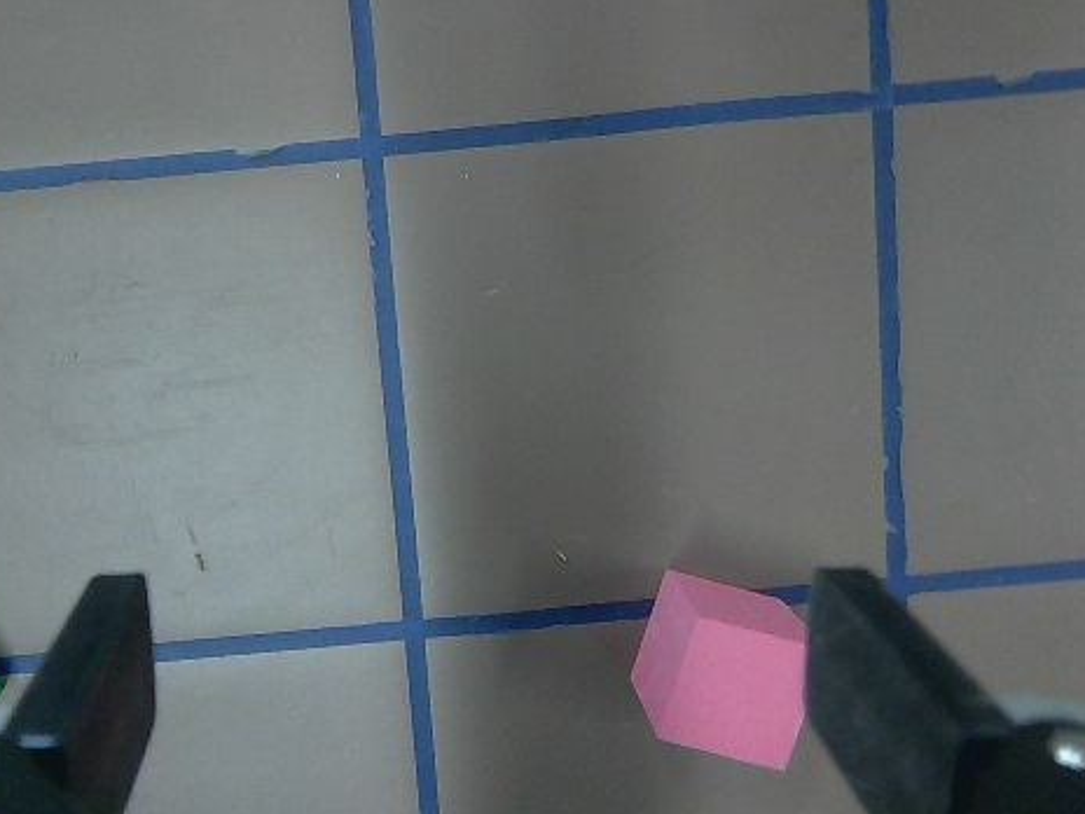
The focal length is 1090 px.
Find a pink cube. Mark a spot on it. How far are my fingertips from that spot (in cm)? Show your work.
Where the fingertips would meet: pixel (478, 591), depth ~ 15.9 cm
Pink cube: pixel (721, 658), depth ~ 46.8 cm
Ahead = object depth - fingertip depth = 46.8 - 15.9 = 30.9 cm
Right of the fingertips ~ 12.6 cm
Down from the fingertips ~ 10.4 cm
Straight-line distance = sqrt(ahead**2 + right**2 + down**2) = sqrt(30.9**2 + 12.6**2 + 10.4**2) = 35.0 cm
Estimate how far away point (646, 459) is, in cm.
52.5
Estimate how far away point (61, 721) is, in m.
0.110
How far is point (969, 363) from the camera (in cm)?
52.0
